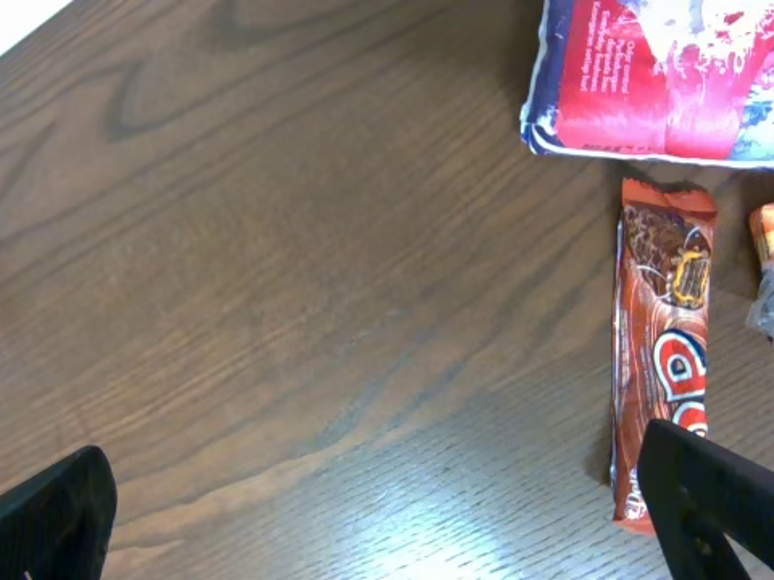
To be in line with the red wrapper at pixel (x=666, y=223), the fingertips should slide 15.5 centimetres right.
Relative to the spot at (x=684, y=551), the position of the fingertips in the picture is higher.
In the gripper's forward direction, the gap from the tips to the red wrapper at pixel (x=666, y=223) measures 18.4 centimetres.
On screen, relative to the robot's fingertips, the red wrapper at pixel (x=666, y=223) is higher.
